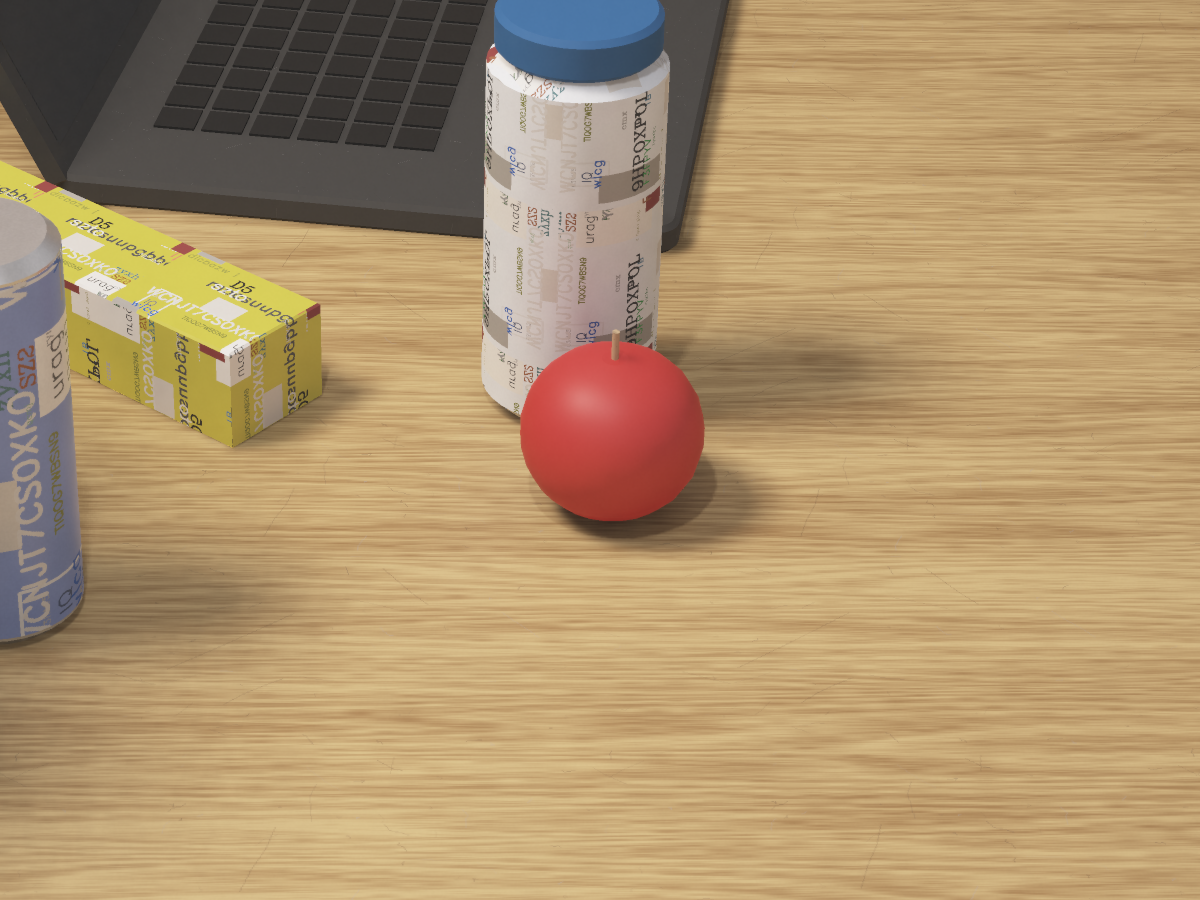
So how far away from us is pixel (x=667, y=19) in this picture (millimeters)? Digits only.
Answer:
1383
Which is at a greater distance from the camera, pixel (x=876, y=854) or pixel (x=590, y=324)?
Answer:
pixel (x=590, y=324)
Is pixel (x=536, y=782) set back farther from the camera than pixel (x=458, y=129)?
Answer:
No
Does the jar at pixel (x=571, y=183) sit beyond the 690 mm mark from the camera?
Answer:
Yes
Camera distance of pixel (x=40, y=73) (millimeters)? Digits only.
Answer:
1256
From where this photo was taken, how far away is pixel (x=1188, y=694) (millimeters)? Digits only.
Answer:
1020
